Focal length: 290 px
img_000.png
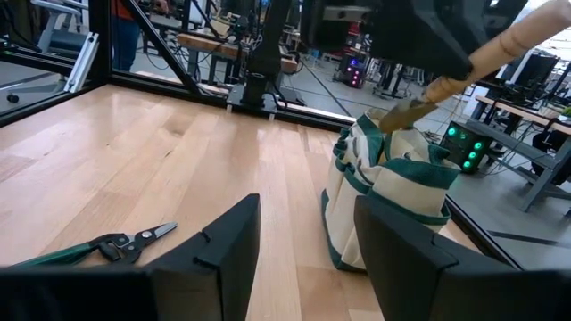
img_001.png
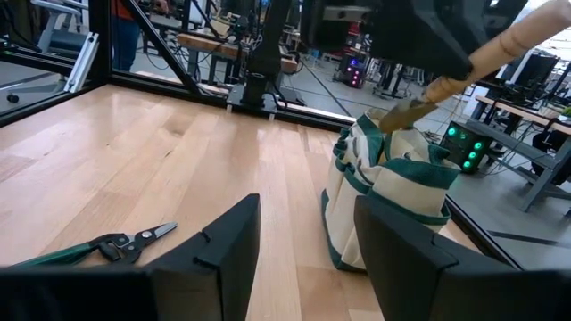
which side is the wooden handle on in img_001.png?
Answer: Right
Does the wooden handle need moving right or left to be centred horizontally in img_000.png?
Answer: Left
